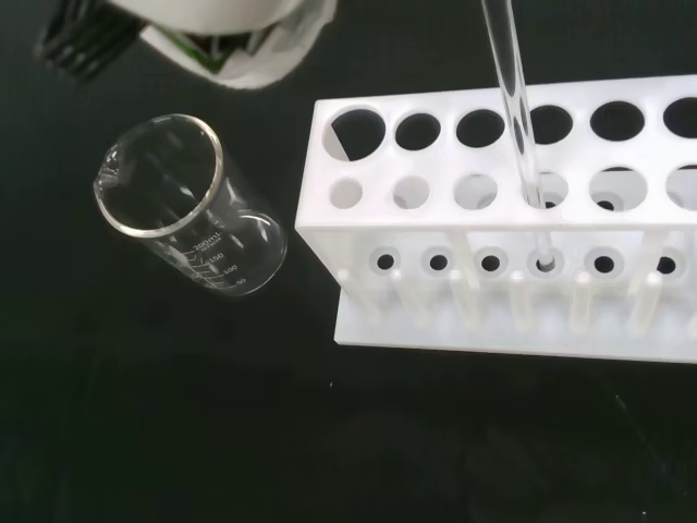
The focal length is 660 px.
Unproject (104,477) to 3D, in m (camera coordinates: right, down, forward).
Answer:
(-0.139, 0.121, 0.376)

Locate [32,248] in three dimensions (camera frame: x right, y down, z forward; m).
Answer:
(-0.218, -0.009, 0.458)

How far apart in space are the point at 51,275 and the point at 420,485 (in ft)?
0.914

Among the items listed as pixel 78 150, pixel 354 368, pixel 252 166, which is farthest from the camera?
pixel 78 150

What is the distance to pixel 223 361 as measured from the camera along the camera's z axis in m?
0.385

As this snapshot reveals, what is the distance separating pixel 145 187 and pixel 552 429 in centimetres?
24.3

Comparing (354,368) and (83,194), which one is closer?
(354,368)

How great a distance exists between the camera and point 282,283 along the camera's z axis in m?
0.396

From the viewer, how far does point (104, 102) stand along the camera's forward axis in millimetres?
496

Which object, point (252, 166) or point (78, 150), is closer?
point (252, 166)

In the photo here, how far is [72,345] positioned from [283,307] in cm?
13.9

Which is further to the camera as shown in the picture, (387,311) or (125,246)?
(125,246)

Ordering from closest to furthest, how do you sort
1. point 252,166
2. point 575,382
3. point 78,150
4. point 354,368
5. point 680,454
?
point 680,454, point 575,382, point 354,368, point 252,166, point 78,150

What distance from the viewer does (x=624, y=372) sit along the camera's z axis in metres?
0.326

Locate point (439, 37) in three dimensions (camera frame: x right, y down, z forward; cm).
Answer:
(5.8, -14.8, 43.9)

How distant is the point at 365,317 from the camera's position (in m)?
0.368

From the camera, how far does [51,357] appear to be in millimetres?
418

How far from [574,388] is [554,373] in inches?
0.45

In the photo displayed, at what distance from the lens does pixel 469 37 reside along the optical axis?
43.3 centimetres

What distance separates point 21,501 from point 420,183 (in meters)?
0.292

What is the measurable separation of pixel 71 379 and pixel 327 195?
214 mm

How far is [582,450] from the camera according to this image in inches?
12.48

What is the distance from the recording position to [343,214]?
0.300 m
